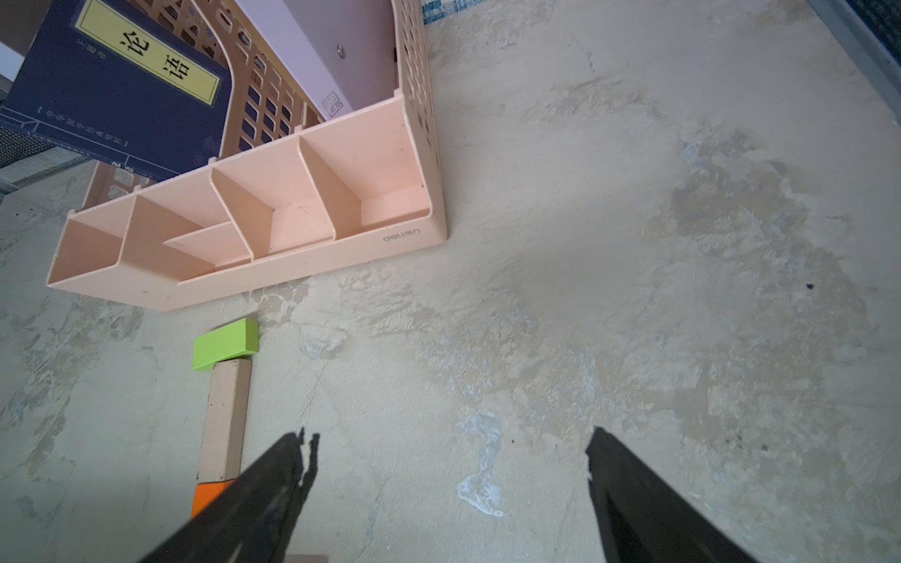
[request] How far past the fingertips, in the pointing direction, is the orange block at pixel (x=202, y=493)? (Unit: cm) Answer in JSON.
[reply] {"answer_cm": 9.1}
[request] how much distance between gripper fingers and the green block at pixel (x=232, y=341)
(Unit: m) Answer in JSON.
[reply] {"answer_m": 0.278}
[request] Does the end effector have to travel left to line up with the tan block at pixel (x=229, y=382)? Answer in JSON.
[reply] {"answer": true}
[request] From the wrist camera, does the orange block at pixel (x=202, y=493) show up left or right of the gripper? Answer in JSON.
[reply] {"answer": "left"}
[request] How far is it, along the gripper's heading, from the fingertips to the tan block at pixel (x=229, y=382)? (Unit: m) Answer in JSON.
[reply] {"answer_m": 0.147}
